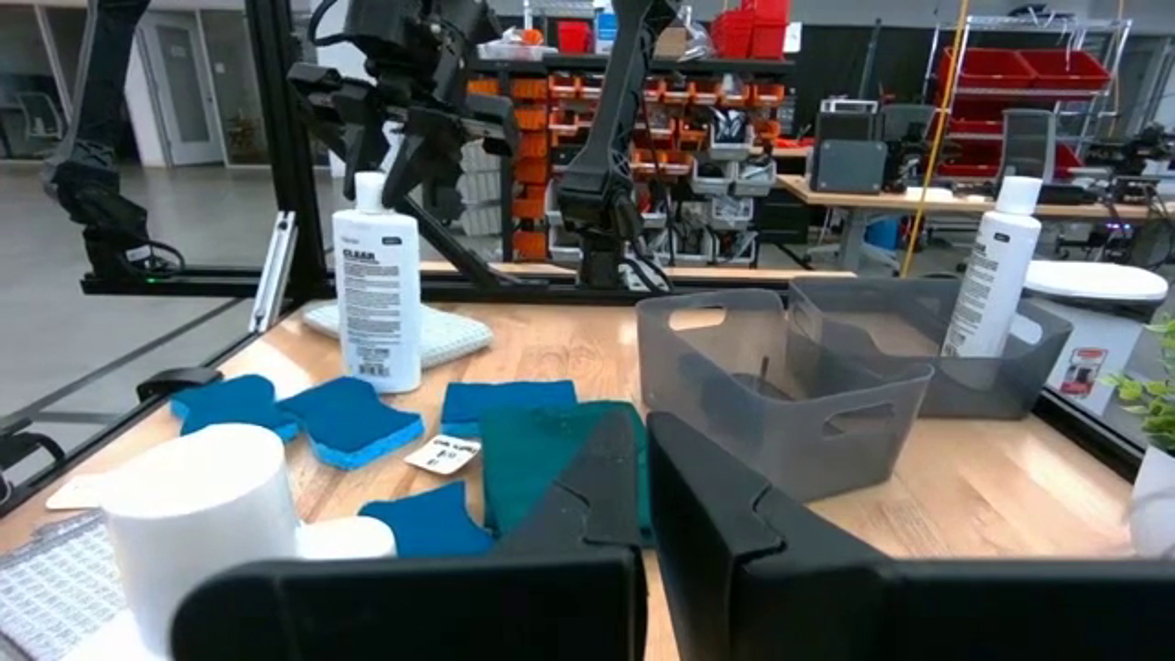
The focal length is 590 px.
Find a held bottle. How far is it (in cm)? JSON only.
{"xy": [377, 248], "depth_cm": 44.4}
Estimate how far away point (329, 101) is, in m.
0.493
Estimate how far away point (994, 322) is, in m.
0.487
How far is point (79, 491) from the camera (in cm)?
36.7
